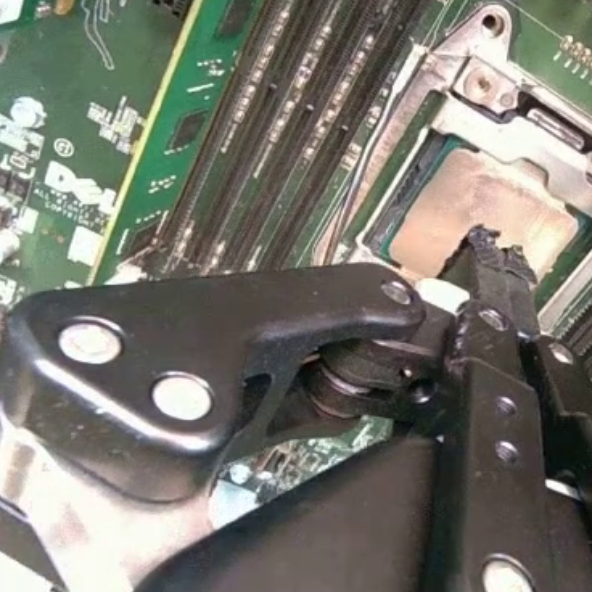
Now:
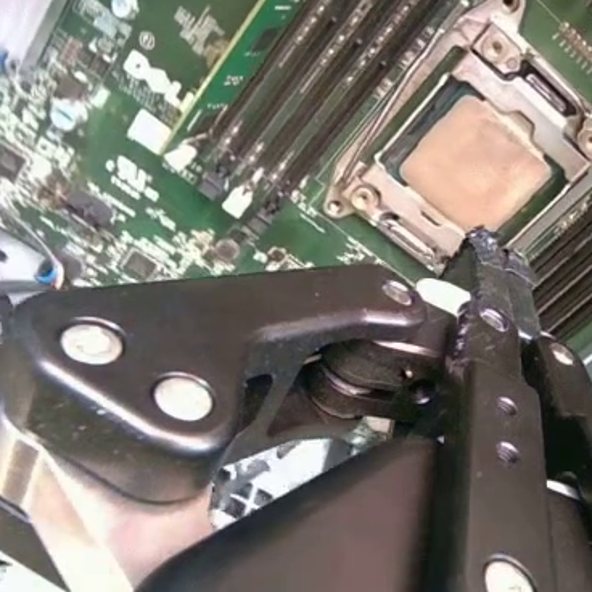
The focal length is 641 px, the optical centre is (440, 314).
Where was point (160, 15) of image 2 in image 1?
[71, 116]
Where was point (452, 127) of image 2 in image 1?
[445, 191]
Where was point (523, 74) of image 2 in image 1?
[523, 111]
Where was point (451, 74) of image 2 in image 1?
[431, 127]
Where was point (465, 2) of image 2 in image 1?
[434, 35]
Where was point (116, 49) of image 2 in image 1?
[32, 163]
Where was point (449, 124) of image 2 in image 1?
[440, 187]
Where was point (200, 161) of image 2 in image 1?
[154, 274]
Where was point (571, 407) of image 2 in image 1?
on the gripper
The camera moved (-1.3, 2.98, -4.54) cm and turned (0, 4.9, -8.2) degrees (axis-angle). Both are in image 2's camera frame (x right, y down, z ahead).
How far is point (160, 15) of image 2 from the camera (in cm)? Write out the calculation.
In image 1: (71, 116)
Lens distortion: too large to triangulate
Depth ≈ 20.5 cm
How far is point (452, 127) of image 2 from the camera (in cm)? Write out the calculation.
In image 1: (445, 191)
Lens distortion: small
Corrected for the turn = (445, 191) rotated by (0, -4.9, 8.2) degrees = (408, 189)
Disparity in y = 189 - 127 = 62 px
Pixels from centre = 189 - 314 = -125 px
Depth = (focal length · move down - pixels from centre · move ahead) / disparity = (641 · 2.98 - (-125) · (-4.54)) / 62 = (1910.18 - 567.5) / 62 = 1342.68 / 62 = 21.7 cm
